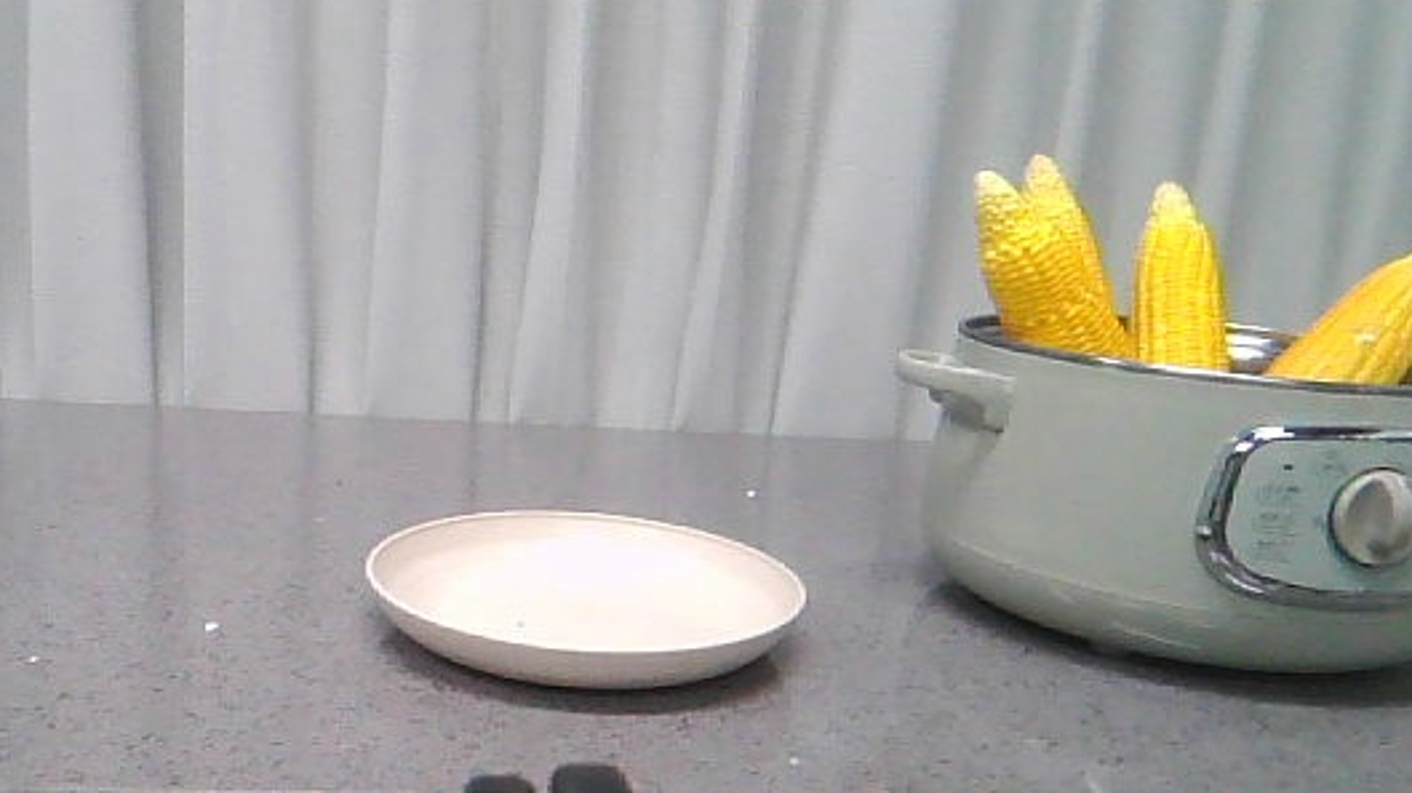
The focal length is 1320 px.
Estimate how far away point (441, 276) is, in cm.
101.9
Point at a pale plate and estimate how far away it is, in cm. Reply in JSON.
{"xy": [548, 596], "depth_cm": 61.7}
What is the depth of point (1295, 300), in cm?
109.5
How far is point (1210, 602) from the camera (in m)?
0.554
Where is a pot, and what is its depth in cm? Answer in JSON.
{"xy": [1175, 513], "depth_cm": 55.4}
